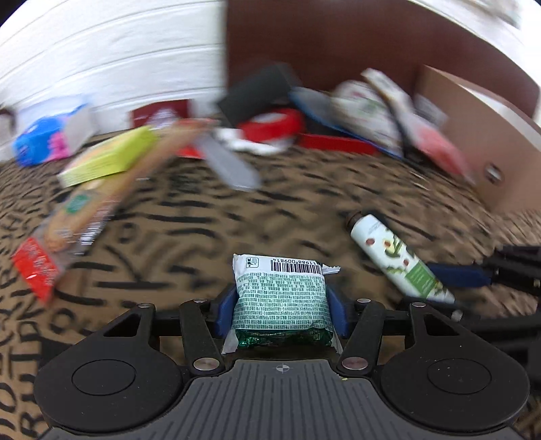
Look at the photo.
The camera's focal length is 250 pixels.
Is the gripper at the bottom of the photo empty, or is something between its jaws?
Something is between its jaws.
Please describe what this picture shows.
A small packet is positioned between the black jaws of a gripper, with assorted packages and other items spread out behind it.
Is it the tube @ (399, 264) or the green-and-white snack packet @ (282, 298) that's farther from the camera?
tube
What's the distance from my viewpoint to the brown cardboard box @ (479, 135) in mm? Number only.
254
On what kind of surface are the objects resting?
They are resting on a brown surface with a dark, blotchy pattern.
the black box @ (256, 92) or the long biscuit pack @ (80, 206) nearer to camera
long biscuit pack
